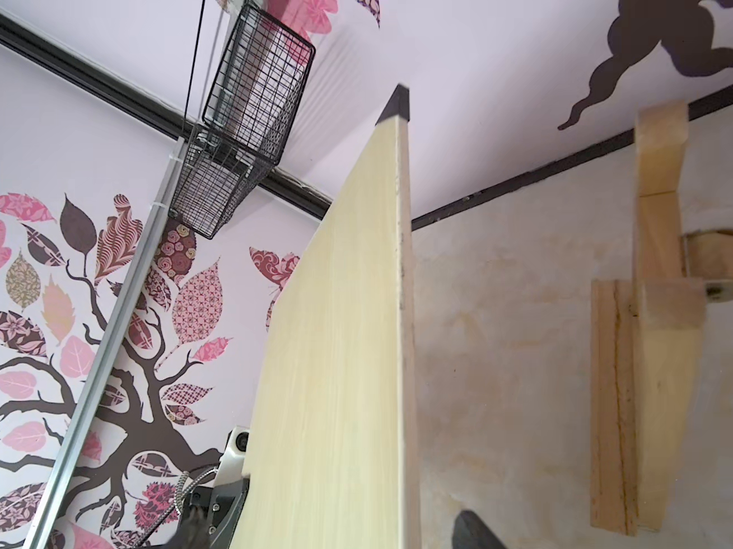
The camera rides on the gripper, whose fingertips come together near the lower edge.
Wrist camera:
1. What distance along the pointing axis separates the jaws from the easel?
approx. 0.076 m
2. lateral offset of the easel from the gripper fingers?
0.143 m to the right
